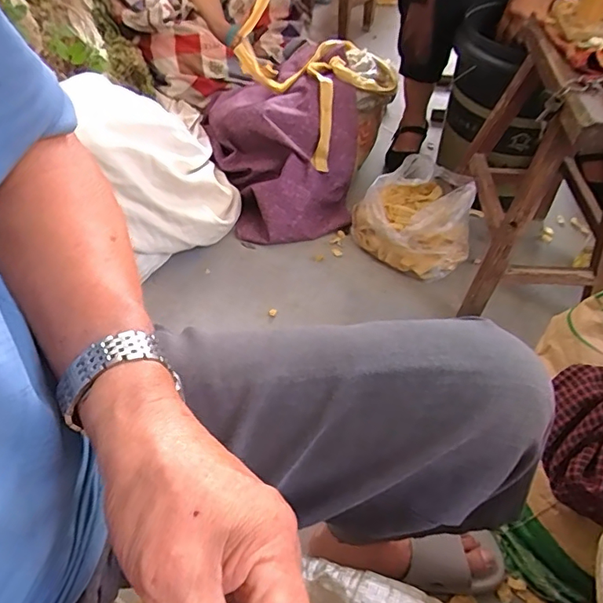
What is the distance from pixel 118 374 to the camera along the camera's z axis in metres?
0.230

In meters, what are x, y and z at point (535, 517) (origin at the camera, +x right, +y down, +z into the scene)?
(0.307, 0.283, 0.655)

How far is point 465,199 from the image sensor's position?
3.405 ft

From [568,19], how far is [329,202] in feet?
1.823

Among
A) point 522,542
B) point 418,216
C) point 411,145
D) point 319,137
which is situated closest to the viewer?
point 522,542

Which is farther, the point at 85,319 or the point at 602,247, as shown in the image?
the point at 602,247

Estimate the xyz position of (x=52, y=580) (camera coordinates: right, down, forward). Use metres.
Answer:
(-0.126, 0.142, 0.254)

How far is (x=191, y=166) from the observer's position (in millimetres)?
1020

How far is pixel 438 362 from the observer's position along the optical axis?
12.63 inches

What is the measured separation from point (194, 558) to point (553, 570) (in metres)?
0.652

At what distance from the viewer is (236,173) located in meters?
1.173

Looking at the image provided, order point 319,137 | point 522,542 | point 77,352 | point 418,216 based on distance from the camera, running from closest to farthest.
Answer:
point 77,352 < point 522,542 < point 418,216 < point 319,137

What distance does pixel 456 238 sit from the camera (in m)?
1.053

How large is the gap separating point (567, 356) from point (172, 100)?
1.262 metres

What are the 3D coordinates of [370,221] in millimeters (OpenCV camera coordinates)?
(147, -172, 1070)

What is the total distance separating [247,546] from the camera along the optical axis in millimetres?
194

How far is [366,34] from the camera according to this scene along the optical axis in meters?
2.027

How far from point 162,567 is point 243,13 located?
71.34 inches

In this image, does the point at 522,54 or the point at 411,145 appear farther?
the point at 411,145

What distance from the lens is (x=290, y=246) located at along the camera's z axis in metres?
1.104

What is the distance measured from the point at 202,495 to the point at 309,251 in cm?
92.4

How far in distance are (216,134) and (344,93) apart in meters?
0.325

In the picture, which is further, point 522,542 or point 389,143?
point 389,143
